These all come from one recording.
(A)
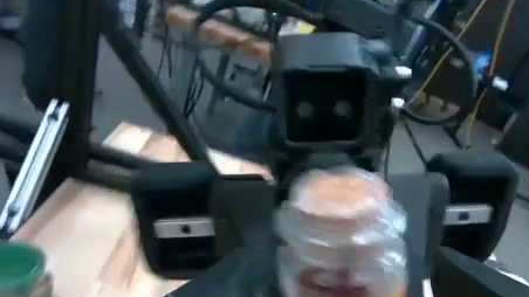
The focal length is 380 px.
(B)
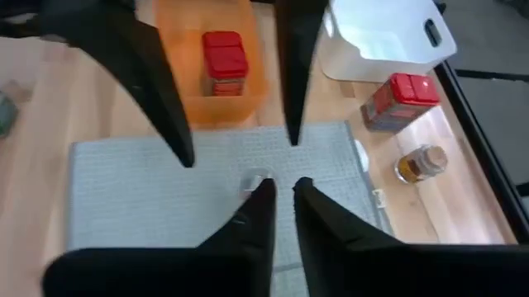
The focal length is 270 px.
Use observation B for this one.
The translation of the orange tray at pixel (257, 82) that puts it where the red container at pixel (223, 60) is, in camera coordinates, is 3.7 centimetres left, 1.9 centimetres up and 2.7 centimetres back.
